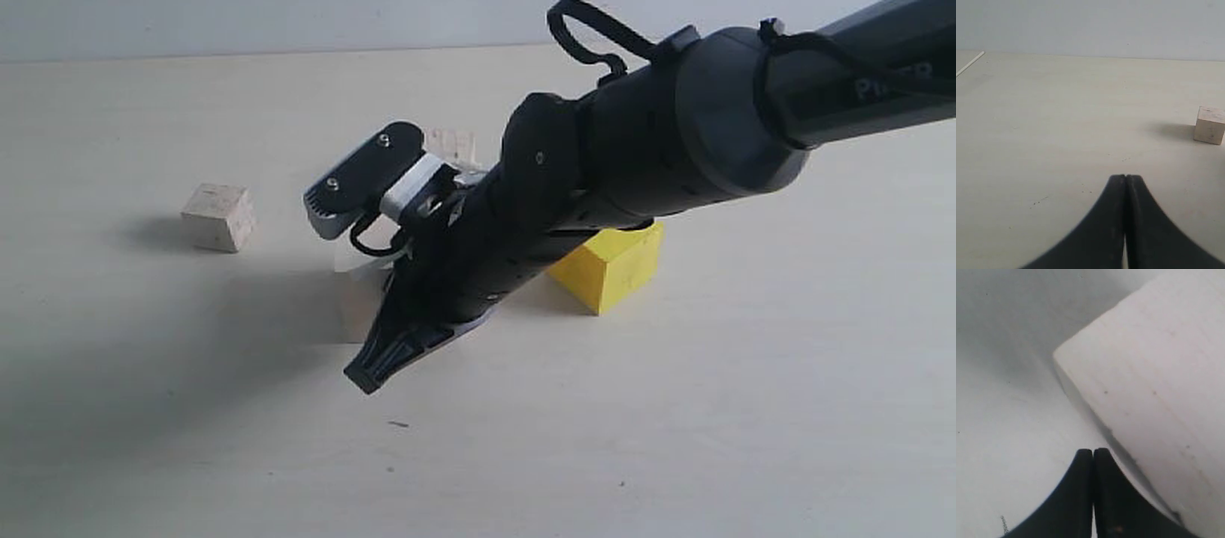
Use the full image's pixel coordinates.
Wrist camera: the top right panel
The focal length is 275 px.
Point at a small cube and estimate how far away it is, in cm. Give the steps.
Pixel: (1211, 125)
Edge pixels: (1207, 142), (1214, 108)
Size in pixels = √((1214 - 1207)² + (142 - 108)²) = 35 px
True size ≈ 5.2 cm
Depth = focal length × true size / size in pixels = 275 × 5.2 / 35 = 40.9 cm
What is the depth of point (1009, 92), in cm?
52.3
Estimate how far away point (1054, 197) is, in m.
0.327
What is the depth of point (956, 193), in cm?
33.1
